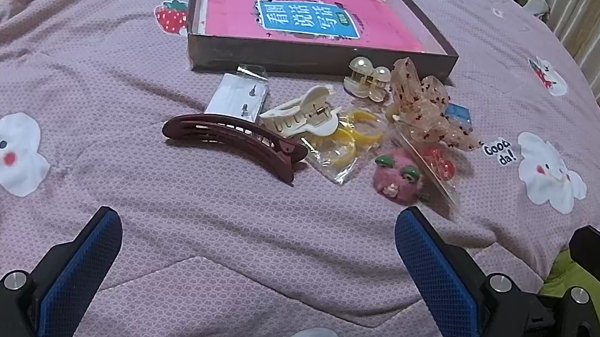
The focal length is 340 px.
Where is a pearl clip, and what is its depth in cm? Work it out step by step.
Position in the image: (368, 78)
Edges: (362, 98), (374, 66)
Span in pixels = √((374 - 362)² + (98 - 66)²) = 34 px
Physical span ≈ 3.3 cm
Depth = focal length · physical span / span in pixels = 340 · 3.3 / 34 = 33.0 cm
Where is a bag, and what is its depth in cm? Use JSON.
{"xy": [343, 146], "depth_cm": 26.5}
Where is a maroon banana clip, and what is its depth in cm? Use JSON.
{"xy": [235, 144], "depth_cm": 25.6}
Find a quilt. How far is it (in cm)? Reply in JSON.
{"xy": [94, 78], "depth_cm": 28.2}
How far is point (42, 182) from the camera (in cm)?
21.9
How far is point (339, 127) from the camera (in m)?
0.27
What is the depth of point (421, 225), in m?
0.10
